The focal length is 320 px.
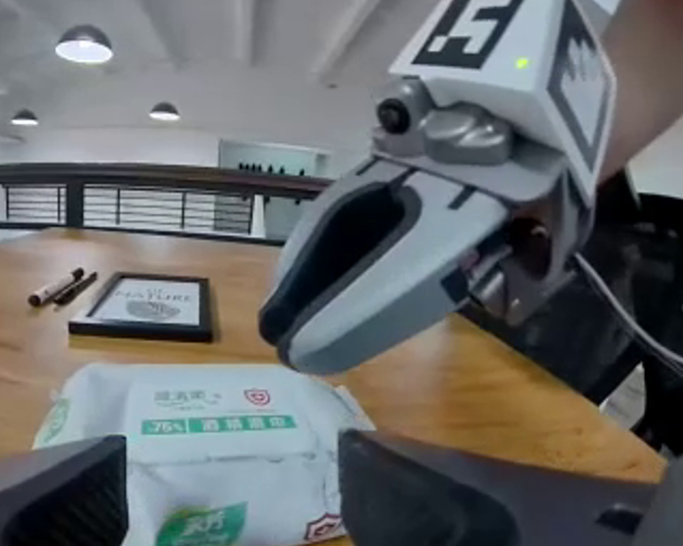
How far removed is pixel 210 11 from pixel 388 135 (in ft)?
17.972

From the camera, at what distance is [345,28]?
423.3cm

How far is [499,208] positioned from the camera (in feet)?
0.396

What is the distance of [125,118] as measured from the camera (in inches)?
198.75

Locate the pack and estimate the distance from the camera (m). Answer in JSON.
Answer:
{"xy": [210, 452], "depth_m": 0.129}

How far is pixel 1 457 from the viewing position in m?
0.100

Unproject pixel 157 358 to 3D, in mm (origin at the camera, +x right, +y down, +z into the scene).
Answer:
(-165, 81, 256)

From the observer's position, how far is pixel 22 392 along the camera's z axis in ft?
0.498

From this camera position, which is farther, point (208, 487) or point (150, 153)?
point (150, 153)

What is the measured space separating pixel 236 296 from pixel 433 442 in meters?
0.342

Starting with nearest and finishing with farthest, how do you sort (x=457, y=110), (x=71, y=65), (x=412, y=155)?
(x=457, y=110) < (x=412, y=155) < (x=71, y=65)

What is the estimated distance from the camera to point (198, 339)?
30.3cm

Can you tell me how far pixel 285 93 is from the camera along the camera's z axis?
237.25 inches

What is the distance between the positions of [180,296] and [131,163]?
2.592 feet

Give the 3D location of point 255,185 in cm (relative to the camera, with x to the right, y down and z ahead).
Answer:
(-26.9, -29.3, 101.6)

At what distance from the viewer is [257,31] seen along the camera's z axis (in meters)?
4.411

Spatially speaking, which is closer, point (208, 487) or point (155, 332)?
point (208, 487)

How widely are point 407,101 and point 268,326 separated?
125 mm
